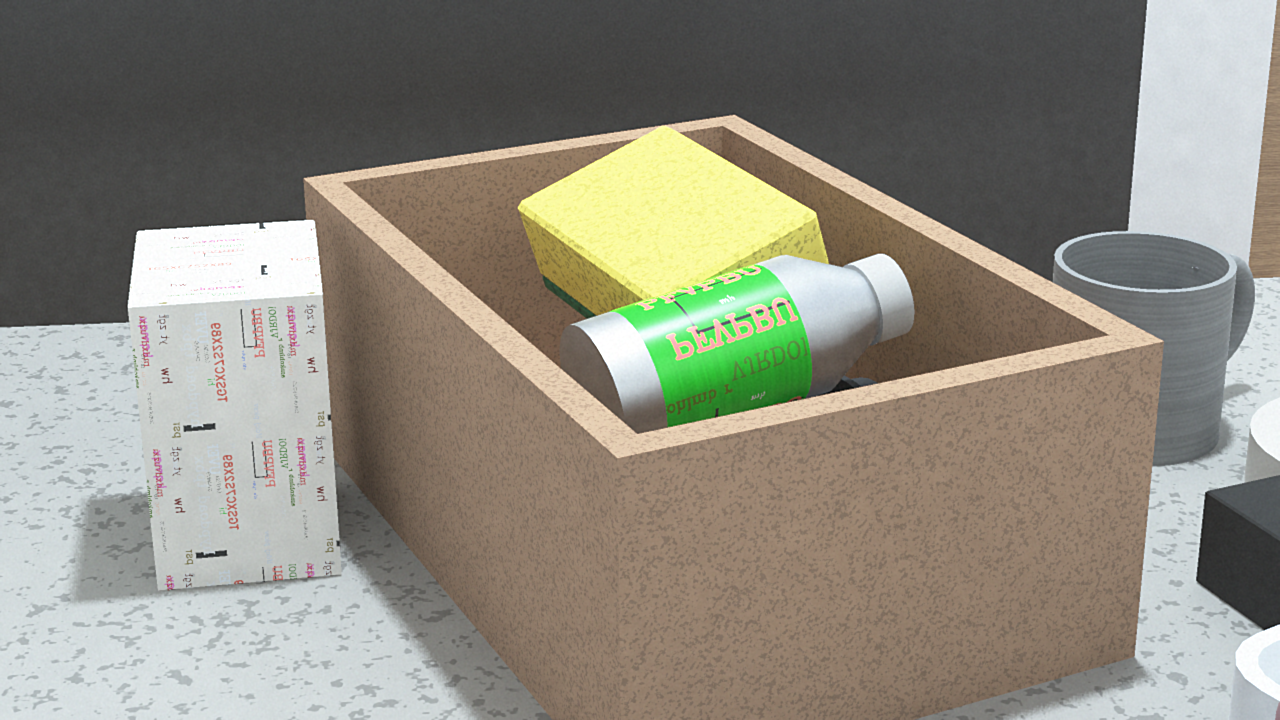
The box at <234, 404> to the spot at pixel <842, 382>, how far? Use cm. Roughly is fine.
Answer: 22 cm
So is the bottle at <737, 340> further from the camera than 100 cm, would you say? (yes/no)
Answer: no
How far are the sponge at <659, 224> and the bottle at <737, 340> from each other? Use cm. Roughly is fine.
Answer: 10 cm
